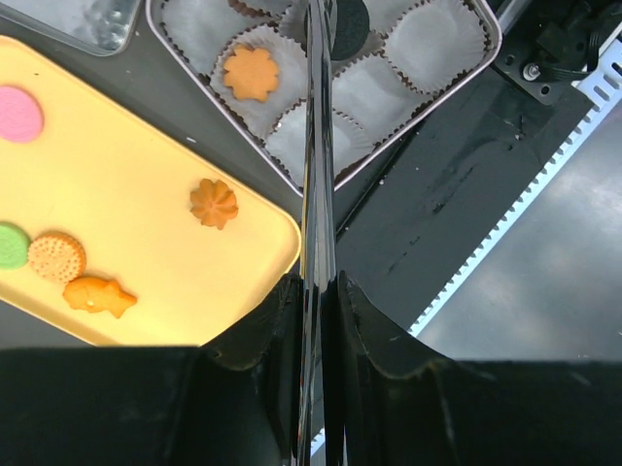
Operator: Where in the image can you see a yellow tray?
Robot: column 146, row 154
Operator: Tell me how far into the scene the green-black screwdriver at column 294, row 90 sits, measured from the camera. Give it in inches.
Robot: Green-black screwdriver not found
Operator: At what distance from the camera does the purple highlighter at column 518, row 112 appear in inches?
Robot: Not found
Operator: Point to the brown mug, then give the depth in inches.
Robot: Brown mug not found
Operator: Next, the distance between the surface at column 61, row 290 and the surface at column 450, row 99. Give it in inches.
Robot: About 15.7 inches
